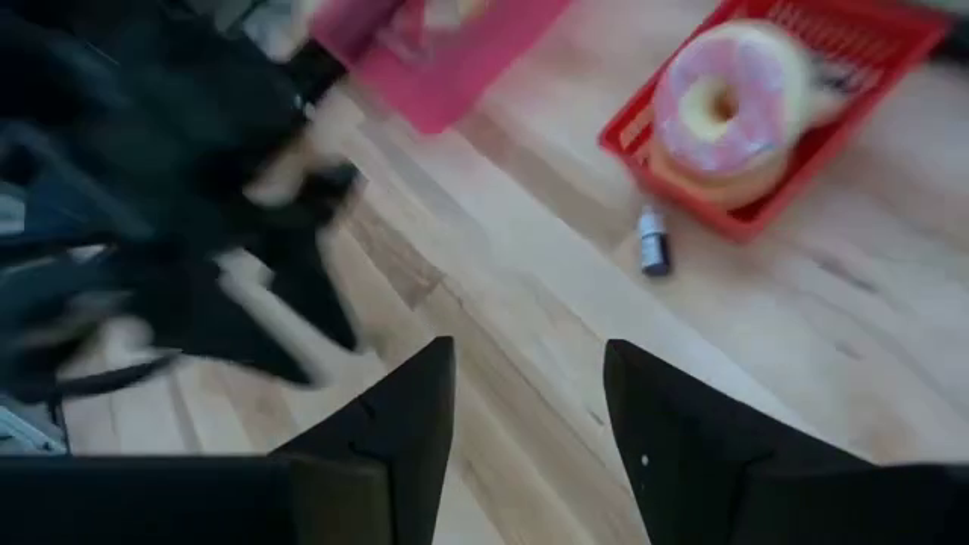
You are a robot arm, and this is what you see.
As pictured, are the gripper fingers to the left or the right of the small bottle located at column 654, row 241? Left.
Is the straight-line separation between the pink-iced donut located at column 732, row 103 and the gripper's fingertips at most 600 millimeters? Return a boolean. True
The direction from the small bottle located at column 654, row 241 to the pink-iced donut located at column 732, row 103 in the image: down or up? Up.
